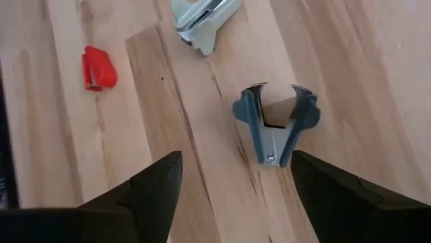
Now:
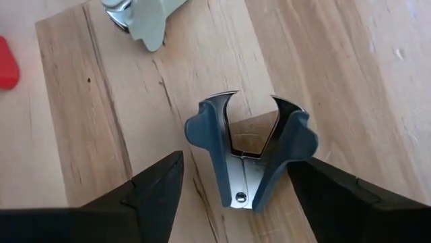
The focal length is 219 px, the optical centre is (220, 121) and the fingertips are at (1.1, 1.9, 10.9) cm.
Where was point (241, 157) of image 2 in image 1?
[271, 128]
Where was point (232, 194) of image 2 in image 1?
[265, 155]
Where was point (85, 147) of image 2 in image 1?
[162, 125]
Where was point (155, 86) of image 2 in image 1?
[209, 81]
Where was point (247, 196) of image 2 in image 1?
[275, 156]
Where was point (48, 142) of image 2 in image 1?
[138, 122]
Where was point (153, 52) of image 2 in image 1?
[207, 56]
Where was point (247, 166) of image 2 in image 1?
[274, 135]
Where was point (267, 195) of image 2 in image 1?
[289, 155]
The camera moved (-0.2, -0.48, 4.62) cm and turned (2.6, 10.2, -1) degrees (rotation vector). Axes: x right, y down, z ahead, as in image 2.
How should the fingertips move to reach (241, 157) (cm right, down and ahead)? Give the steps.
In image 1: (271, 128)
Lens distortion: small
Without the rotation = (271, 128) rotated by (-2.6, -10.2, 1) degrees = (231, 138)
Parallax in y = 138 - 157 = -19 px
Pixels from centre = 138 - 121 = 17 px
Depth = (focal length * move down - pixels from centre * move ahead) / parallax = (219 * (-0.48) - 17 * 4.62) / (-19) = (-105.12 - 78.54) / (-19) = -183.66 / (-19) = 9.7 cm
Right of the camera = (x - centre x) * depth / focal length = (241 - 220) * 9.7 / 219 = 0.9 cm
Down from the camera = (y - centre y) * depth / focal length = (157 - 121) * 9.7 / 219 = 1.6 cm
From the fingertips = (right, down, depth) - fingertips = (0.9, 1.6, 9.7) - (1.1, 1.9, 10.9) = (-0.2, -0.3, -1.2) cm
Between the fingers? yes
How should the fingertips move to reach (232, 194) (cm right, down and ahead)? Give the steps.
In image 1: (265, 155)
Lens distortion: small
Without the rotation = (265, 155) rotated by (-2.6, -10.2, 1) degrees = (225, 165)
Parallax in y = 165 - 194 = -29 px
Pixels from centre = 165 - 121 = 44 px
Depth = (focal length * move down - pixels from centre * move ahead) / parallax = (219 * (-0.48) - 44 * 4.62) / (-29) = (-105.12 - 203.28) / (-29) = -308.4 / (-29) = 10.6 cm
Right of the camera = (x - centre x) * depth / focal length = (232 - 220) * 10.6 / 219 = 0.6 cm
Down from the camera = (y - centre y) * depth / focal length = (194 - 121) * 10.6 / 219 = 3.5 cm
From the fingertips = (right, down, depth) - fingertips = (0.6, 3.5, 10.6) - (1.1, 1.9, 10.9) = (-0.5, 1.6, -0.3) cm
Between the fingers? maybe
